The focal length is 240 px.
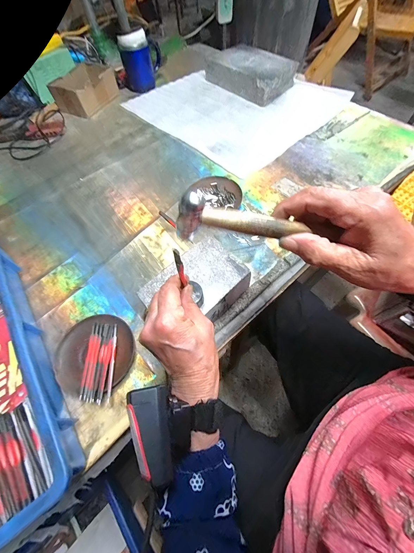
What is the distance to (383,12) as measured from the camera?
5.309ft

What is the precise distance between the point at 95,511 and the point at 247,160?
2.599 ft

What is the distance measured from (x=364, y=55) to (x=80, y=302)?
245.3 cm

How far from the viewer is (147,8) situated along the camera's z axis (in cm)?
170.2

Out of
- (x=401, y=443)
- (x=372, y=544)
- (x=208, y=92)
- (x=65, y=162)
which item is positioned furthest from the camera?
(x=208, y=92)

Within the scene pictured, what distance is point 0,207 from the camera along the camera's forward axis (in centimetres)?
52.9

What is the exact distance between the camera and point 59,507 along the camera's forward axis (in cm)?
29.6

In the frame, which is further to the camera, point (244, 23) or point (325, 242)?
point (244, 23)

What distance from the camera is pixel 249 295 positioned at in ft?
1.23

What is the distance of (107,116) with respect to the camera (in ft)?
2.25

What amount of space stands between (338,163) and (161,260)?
452mm

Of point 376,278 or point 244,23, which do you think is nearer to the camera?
point 376,278

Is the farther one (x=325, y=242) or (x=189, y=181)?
(x=189, y=181)

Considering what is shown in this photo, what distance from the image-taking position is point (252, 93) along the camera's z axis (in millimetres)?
661

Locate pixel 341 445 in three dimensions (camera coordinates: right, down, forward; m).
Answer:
(0.144, 0.181, 0.253)

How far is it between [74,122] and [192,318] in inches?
29.15

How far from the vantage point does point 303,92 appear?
2.268ft

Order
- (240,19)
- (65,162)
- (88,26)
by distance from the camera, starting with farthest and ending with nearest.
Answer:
1. (240,19)
2. (88,26)
3. (65,162)

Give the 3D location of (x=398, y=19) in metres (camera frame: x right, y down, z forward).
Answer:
(1.292, -1.729, 1.594)

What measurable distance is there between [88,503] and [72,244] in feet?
1.64

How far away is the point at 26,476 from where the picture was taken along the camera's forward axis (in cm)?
26.2

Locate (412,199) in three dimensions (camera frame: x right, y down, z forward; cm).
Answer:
(73.7, -27.6, 84.8)

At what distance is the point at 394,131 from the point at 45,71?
0.95 metres
